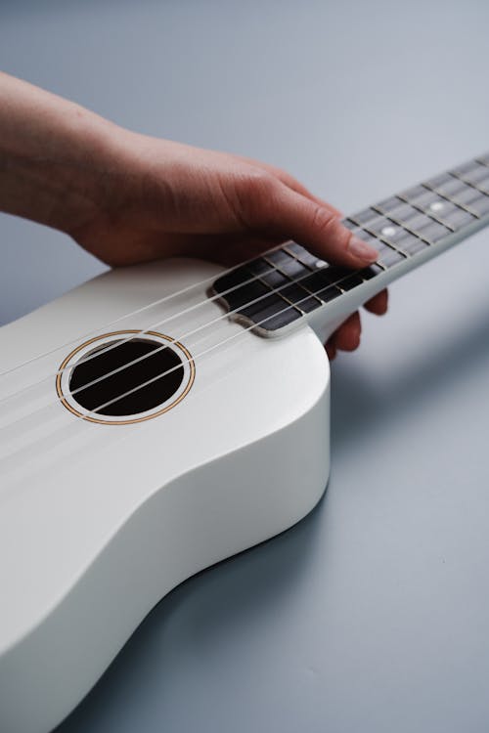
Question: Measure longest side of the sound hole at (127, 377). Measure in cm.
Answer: It's 4.7 centimeters long.

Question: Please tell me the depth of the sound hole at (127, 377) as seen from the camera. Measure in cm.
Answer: Close to 51.3 centimeters.

